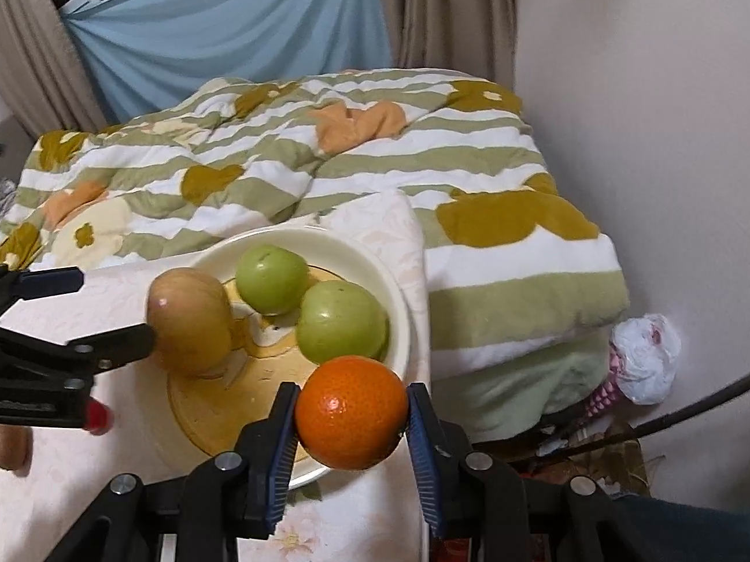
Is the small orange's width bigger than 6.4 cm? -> nope
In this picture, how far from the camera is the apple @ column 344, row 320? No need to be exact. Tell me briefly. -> Approximately 20 cm.
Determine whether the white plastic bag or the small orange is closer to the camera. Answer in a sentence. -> I'd say the small orange.
